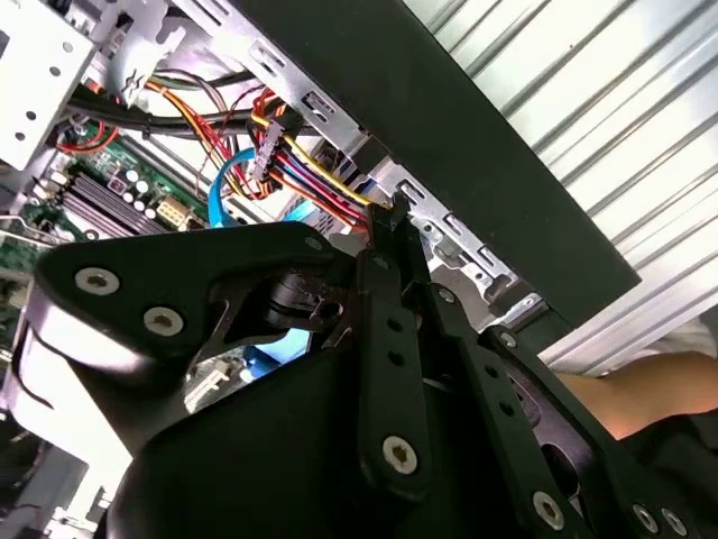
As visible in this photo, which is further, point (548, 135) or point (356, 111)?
point (548, 135)

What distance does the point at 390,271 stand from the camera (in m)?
0.119

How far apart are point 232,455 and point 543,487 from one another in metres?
0.049

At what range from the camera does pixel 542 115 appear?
32.6 centimetres

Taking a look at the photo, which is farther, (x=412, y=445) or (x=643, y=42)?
(x=643, y=42)

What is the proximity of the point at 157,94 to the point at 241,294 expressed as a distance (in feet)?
0.869

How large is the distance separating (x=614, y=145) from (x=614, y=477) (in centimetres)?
32.4

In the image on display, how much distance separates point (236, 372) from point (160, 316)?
1.234ft

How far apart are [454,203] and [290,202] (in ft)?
0.632

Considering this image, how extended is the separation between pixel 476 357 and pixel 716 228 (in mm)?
403

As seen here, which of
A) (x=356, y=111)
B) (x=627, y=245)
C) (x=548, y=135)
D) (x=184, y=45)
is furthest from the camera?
(x=627, y=245)

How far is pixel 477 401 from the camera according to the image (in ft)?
0.277

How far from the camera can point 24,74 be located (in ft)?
0.494

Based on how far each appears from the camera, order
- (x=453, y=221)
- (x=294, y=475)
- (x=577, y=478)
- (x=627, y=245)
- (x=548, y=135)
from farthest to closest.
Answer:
1. (x=627, y=245)
2. (x=548, y=135)
3. (x=453, y=221)
4. (x=577, y=478)
5. (x=294, y=475)

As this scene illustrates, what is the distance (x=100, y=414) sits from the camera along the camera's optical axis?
0.218 ft

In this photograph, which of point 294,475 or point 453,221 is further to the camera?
point 453,221

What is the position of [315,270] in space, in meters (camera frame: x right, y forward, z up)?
(-0.010, 0.110, -0.001)

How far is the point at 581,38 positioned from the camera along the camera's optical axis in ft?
0.981

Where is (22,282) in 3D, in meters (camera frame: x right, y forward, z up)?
(-0.279, 0.366, -0.013)

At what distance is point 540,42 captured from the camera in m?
0.300

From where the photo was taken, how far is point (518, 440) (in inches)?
3.06

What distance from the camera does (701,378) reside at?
1.664ft

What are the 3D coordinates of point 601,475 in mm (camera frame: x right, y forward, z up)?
(49, 88, -42)
